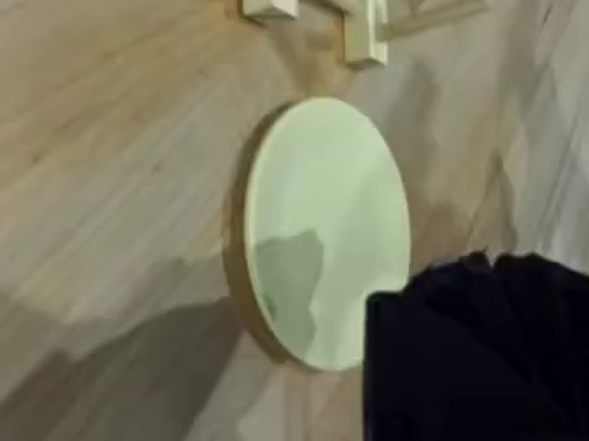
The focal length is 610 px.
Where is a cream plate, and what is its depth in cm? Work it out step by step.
Location: (320, 233)
Edge pixels: (297, 360), (354, 107)
Size in pixels = sqrt((354 - 297)^2 + (360 - 107)^2) = 259 px
True size ≈ 11.5 cm
Depth = focal length * true size / size in pixels = 610 * 11.5 / 259 = 27.1 cm
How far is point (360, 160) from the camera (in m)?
0.29
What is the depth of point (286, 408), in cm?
24.1
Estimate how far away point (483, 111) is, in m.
0.42
